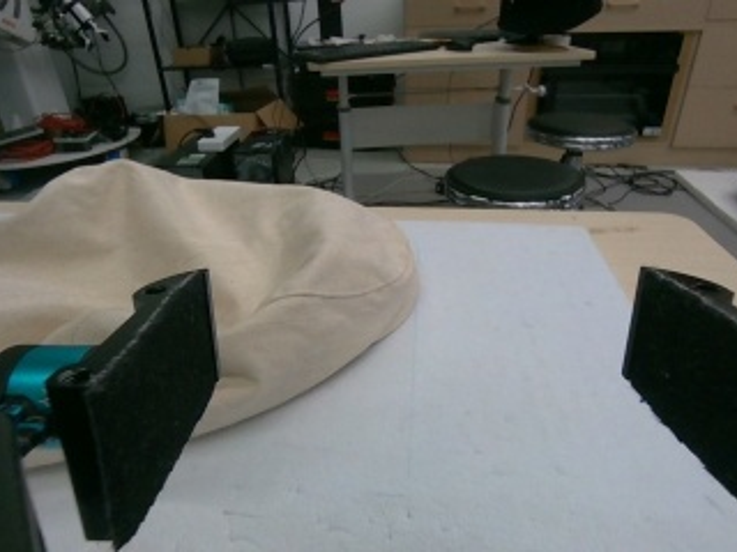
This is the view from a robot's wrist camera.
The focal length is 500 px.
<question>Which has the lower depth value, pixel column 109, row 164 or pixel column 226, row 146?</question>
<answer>Pixel column 109, row 164 is nearer the lens.</answer>
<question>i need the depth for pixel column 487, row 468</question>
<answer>The depth is 193mm.</answer>
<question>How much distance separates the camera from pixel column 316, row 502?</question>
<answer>I'd estimate 182mm.</answer>
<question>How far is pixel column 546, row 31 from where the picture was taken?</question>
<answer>Roughly 1382mm from the viewpoint.</answer>
